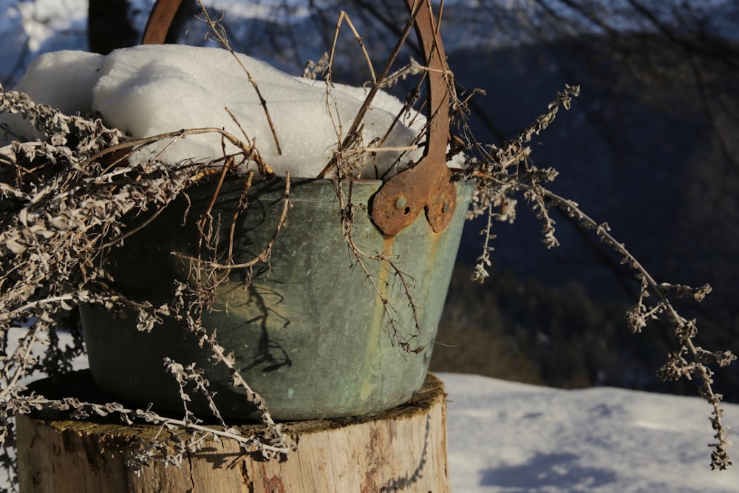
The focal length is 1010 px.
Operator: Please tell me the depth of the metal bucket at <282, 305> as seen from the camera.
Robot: 84.2 centimetres
